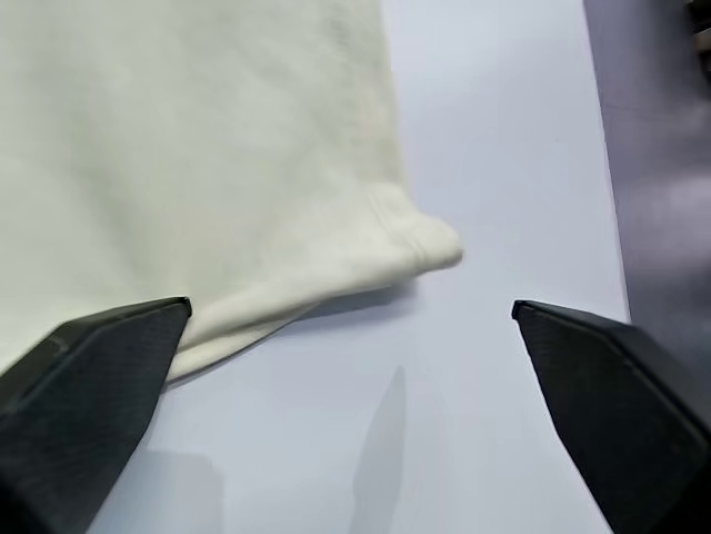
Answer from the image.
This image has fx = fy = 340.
Operator: Next: point (424, 371) or point (308, 487), which is closer to the camera?
Robot: It looks like point (308, 487) is nearer.
Operator: Estimate the camera's range to point (573, 415). In centimetres, please.
Robot: Its depth is about 7.4 cm.
Operator: Order point (284, 207) and point (391, 393) by distance to the camera: which is closest?
Robot: The closer one is point (284, 207).
